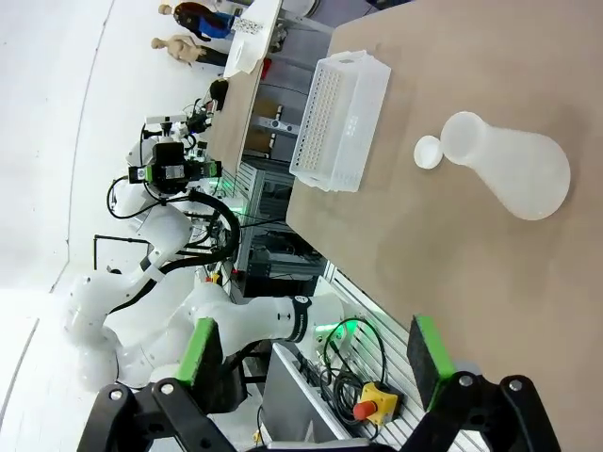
Prompt: What's the distance from my viewpoint to point (41, 262), in m?
Response: 3.881 meters.

Prompt: Is point (450, 393) farther from the camera than point (562, 239), or is it the other way around?
Response: Point (562, 239).

Prompt: Distance from camera: which is greater, point (521, 97) or point (434, 174)?
Response: Point (434, 174).

Prompt: What's the range from the camera to point (397, 228), in m?
Response: 0.571 meters.

